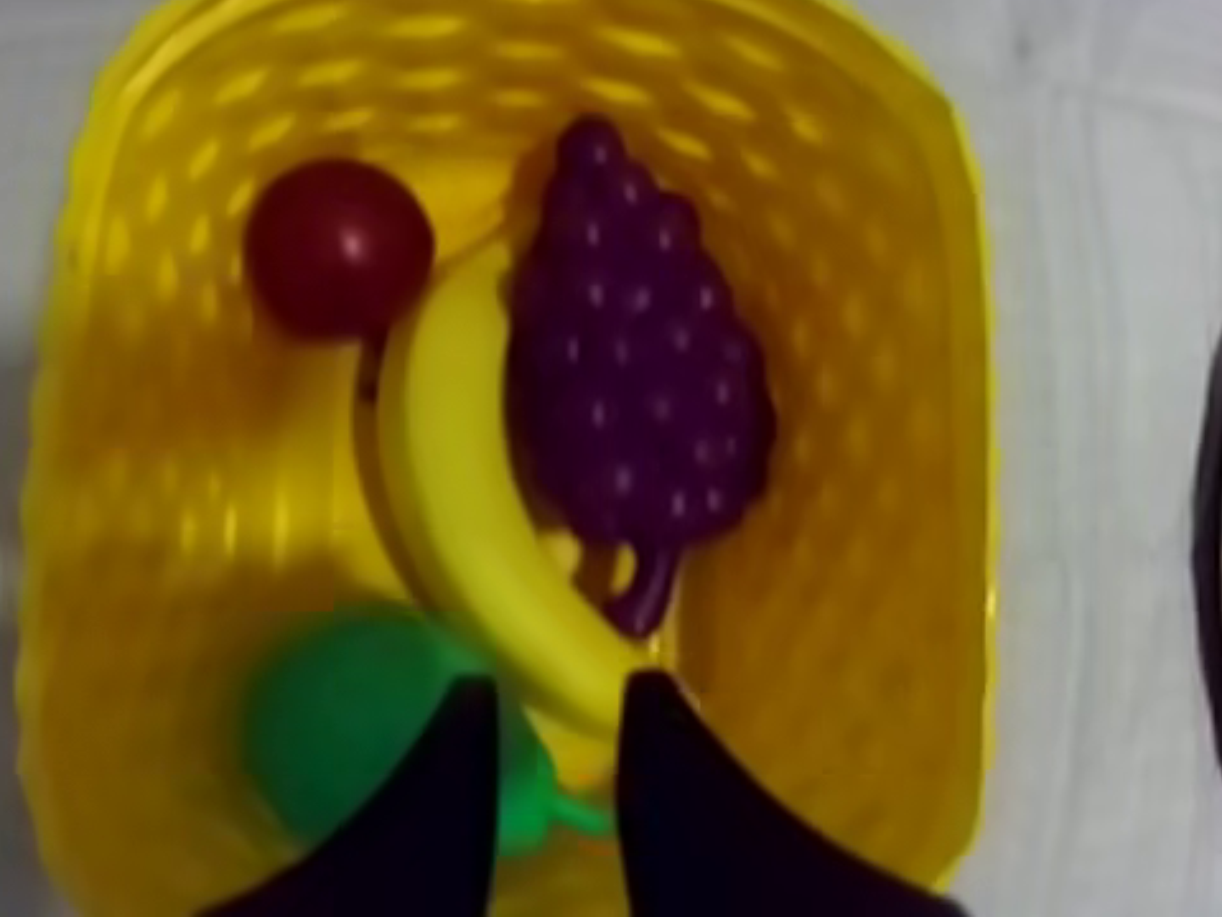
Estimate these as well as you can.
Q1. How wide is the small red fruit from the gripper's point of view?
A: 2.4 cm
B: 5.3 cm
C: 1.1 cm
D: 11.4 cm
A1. B

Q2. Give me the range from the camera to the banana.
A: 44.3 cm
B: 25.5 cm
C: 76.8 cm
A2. B

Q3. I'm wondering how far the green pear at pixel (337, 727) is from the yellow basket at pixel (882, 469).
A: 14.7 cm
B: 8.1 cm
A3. A

